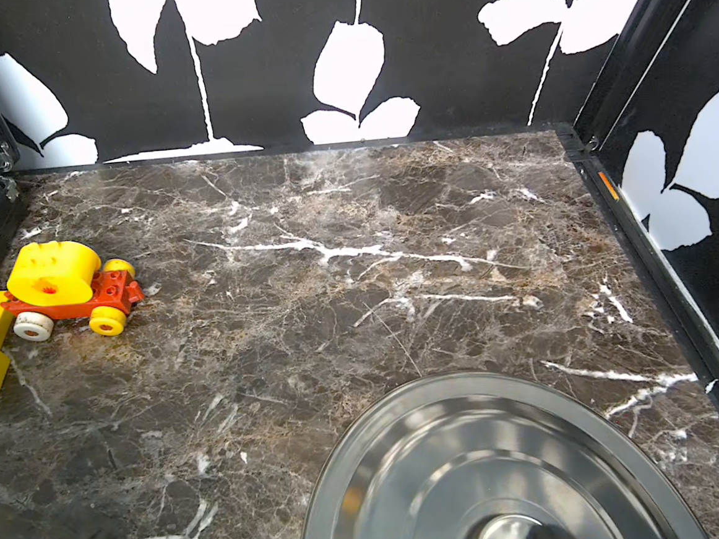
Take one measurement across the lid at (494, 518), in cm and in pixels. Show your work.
Physical span ≈ 26.1 cm
Edges: (305, 518), (695, 518)
Span in the image = 695 - 305 = 390 px
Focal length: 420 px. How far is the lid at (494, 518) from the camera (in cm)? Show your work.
Distance = focal length × physical span / span in the image = 420 × 26.1 / 390 = 28.1 cm
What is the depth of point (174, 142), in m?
0.509
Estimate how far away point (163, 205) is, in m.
0.447
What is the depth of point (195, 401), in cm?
33.3
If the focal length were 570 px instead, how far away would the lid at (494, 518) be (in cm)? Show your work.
Distance = focal length × physical span / span in the image = 570 × 26.1 / 390 = 38.1 cm
